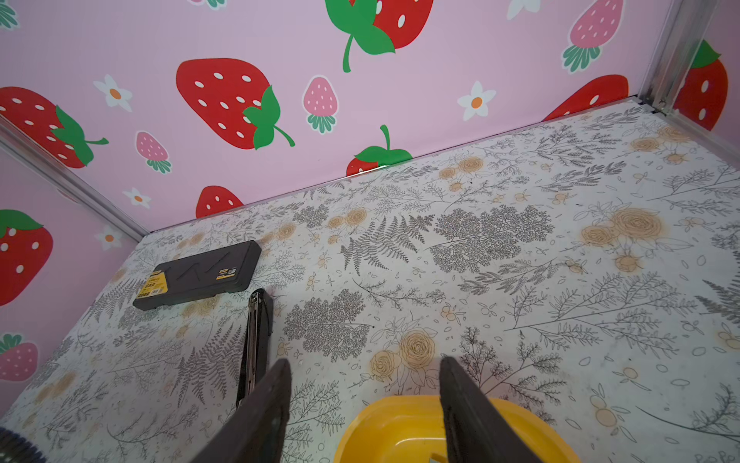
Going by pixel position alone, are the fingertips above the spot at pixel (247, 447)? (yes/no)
yes
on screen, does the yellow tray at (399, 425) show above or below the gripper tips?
below
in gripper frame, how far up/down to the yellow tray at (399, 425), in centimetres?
15.6 cm down
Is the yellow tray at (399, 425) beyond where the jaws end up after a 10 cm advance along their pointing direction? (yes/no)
no
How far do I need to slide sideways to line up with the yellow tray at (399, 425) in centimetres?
3.1 cm right
